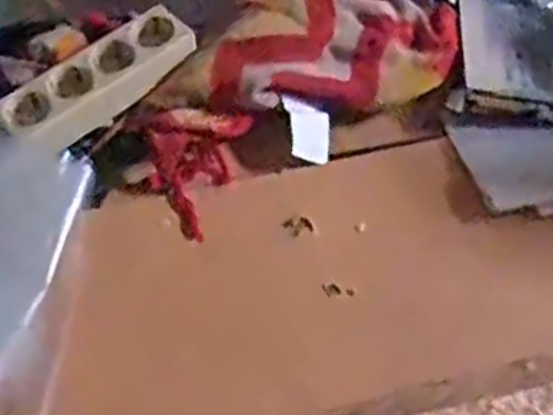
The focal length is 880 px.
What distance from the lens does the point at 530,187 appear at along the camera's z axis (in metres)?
0.774

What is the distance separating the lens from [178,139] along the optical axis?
0.742m

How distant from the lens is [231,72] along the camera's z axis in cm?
78.8

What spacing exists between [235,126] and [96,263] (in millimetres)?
173

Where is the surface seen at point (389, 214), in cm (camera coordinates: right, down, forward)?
(9.5, 0.6, 74.6)

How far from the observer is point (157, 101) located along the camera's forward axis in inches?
30.77

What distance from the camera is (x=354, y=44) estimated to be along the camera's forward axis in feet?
2.653

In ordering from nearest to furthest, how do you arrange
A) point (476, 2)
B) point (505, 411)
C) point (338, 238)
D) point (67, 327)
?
point (505, 411), point (67, 327), point (338, 238), point (476, 2)

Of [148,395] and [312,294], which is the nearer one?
[148,395]

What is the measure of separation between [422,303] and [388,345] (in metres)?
0.051

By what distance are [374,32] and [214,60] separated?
15.2cm

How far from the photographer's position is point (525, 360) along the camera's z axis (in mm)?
661

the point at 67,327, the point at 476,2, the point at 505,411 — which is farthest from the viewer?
the point at 476,2

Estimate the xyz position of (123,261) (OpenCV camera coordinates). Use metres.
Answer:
(-0.120, 0.042, 0.690)

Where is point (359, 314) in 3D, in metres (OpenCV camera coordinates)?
(0.064, 0.082, 0.680)

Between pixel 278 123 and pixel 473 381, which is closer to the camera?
pixel 473 381

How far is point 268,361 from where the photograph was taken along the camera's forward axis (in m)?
0.654

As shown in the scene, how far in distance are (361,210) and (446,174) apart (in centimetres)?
9.1

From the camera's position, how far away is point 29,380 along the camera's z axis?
0.609 m

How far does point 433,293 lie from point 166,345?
21.2cm

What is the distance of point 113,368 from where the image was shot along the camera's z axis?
63.6 cm

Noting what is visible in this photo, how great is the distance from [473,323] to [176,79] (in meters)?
0.333

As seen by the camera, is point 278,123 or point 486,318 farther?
point 278,123
